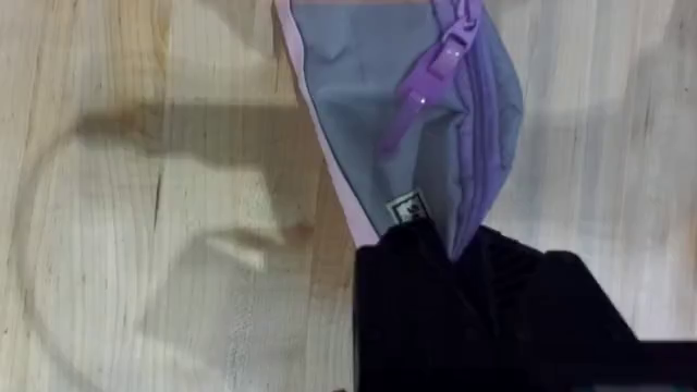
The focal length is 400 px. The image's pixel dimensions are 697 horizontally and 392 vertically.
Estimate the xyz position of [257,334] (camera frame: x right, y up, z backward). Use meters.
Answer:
(-0.053, -0.081, -0.239)

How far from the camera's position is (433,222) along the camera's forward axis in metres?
0.184

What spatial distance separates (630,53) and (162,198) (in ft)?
1.113

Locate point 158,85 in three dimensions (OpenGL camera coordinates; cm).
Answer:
(-10.5, 6.4, -22.3)

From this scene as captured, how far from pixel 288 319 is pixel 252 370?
37 millimetres

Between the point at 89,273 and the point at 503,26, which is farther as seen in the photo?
the point at 503,26

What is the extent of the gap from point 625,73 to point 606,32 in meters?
0.034

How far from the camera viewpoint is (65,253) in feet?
0.706

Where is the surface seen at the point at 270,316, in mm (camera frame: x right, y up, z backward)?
(-45, -71, -241)

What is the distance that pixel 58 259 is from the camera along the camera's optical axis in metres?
0.214

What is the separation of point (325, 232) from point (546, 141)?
17.0cm

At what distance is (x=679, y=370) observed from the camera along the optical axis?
0.106m

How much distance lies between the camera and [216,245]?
0.232m

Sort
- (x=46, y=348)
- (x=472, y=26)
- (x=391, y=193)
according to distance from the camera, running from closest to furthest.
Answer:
(x=472, y=26)
(x=391, y=193)
(x=46, y=348)

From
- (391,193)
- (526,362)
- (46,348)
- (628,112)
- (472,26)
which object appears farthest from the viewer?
(628,112)

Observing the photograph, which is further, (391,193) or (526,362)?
(391,193)

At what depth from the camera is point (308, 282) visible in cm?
24.5

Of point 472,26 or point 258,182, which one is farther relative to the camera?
point 258,182

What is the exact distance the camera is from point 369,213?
199mm

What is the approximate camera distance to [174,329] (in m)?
0.229

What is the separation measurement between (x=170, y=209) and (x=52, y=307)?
8.0cm

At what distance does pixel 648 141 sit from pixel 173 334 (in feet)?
1.173

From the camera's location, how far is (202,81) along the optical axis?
8.97 inches
